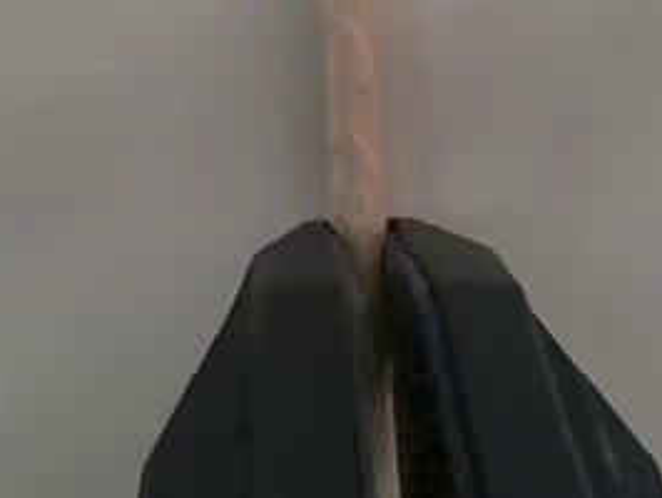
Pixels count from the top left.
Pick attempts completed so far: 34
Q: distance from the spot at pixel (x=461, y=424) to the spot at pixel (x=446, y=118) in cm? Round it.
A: 5 centimeters
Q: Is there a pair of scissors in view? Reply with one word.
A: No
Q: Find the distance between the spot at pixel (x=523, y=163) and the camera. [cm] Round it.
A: 11 centimeters
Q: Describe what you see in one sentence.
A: My dark gripper jaws are closed around a thin, light-brown stick in front of a plain grey surface.
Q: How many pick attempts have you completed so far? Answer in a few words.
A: 34 pick attempts
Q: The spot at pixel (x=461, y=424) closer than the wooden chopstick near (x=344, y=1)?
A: yes
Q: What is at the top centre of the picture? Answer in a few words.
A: A thin, light-brown stick
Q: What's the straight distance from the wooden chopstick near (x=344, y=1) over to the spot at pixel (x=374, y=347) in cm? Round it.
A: 4 centimeters
